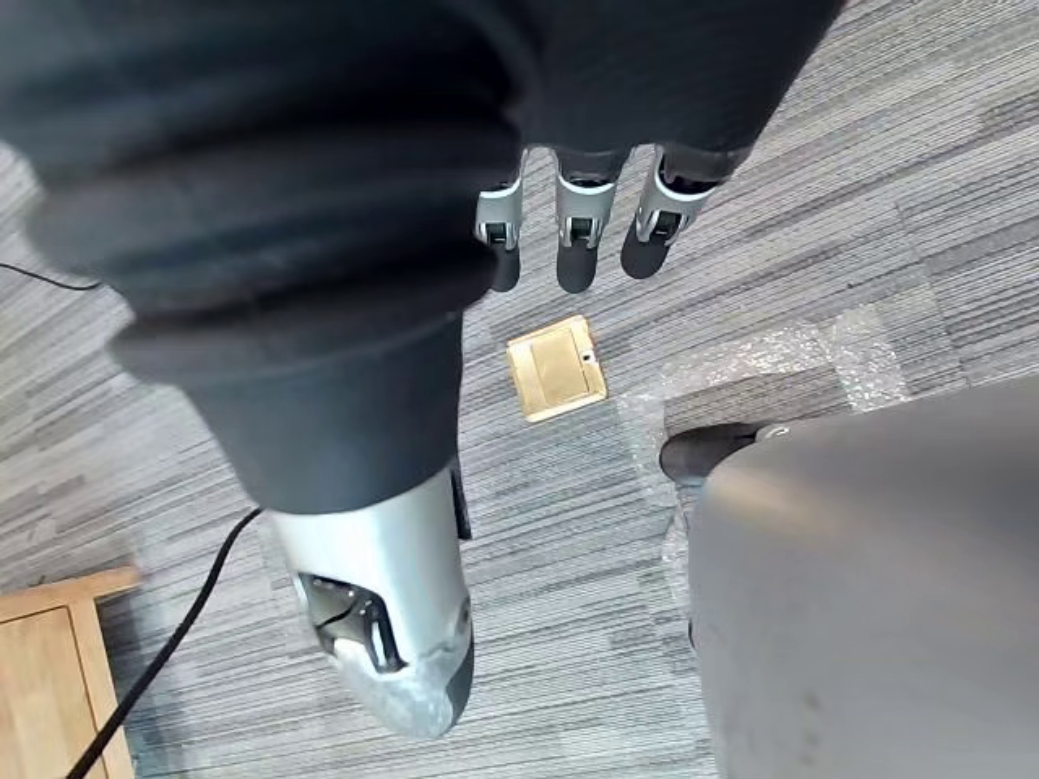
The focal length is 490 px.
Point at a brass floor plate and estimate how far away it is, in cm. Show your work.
Position in the image: (554, 364)
Edges: (543, 329), (568, 409)
Size in pixels = sqrt((568 - 543)^2 + (409 - 329)^2) = 84 px
True size: about 11.2 cm
Depth = focal length * true size / size in pixels = 490 * 11.2 / 84 = 65.3 cm
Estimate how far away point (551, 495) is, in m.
0.629
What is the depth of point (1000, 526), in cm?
9.3
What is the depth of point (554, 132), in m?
0.070
